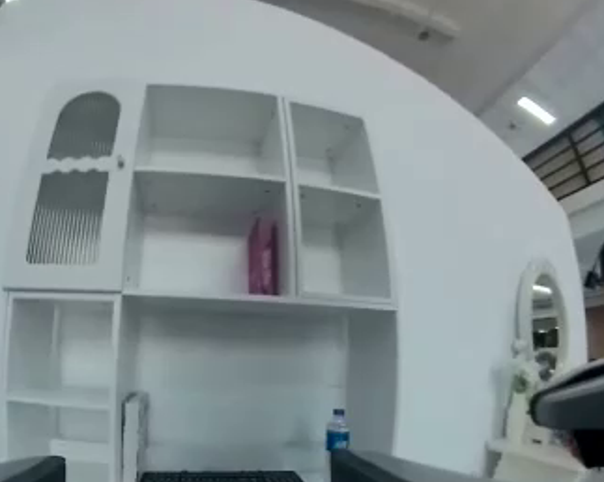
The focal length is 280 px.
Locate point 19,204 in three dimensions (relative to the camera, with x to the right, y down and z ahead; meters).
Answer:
(-0.643, -0.141, 0.473)

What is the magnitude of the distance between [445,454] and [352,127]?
126.5 centimetres

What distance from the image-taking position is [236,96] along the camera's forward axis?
0.858 metres

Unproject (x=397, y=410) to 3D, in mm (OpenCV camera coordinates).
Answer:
(278, 421, 678)

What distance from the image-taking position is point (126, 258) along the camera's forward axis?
21.53 inches

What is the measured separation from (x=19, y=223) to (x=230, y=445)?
878 mm

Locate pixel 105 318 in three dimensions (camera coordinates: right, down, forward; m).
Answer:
(-0.599, 0.217, 0.705)

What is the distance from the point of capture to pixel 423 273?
1.143 m

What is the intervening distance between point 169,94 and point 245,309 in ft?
2.253

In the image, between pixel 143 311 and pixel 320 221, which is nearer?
pixel 143 311

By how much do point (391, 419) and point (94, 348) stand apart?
35.66 inches

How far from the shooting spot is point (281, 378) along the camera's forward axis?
0.840 meters

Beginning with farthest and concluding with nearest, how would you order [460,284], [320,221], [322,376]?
[460,284] → [320,221] → [322,376]

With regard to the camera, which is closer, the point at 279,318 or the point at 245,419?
the point at 245,419

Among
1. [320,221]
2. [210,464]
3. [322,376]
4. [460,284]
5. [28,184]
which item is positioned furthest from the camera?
[460,284]

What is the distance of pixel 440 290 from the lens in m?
1.151

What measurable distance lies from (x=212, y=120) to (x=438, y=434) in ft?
4.603

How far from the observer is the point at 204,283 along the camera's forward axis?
824 millimetres

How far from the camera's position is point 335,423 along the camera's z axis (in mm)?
682

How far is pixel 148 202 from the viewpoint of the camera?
772 mm

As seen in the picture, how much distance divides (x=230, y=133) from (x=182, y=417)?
38.44 inches

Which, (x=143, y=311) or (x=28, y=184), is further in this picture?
(x=143, y=311)

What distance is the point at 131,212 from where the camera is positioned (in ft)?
2.017
